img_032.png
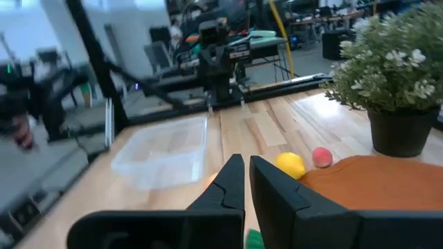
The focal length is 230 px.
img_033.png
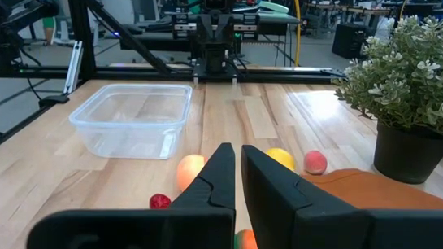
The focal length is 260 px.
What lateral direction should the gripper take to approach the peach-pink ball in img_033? right
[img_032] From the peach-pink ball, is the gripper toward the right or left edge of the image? left
